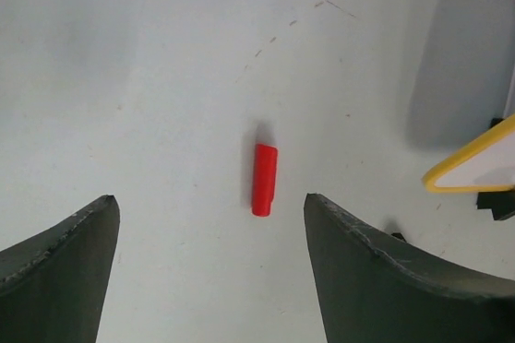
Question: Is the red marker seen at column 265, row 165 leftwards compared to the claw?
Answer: no

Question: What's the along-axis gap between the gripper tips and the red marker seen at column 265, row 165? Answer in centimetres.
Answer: 5.8 cm from the fingertips.

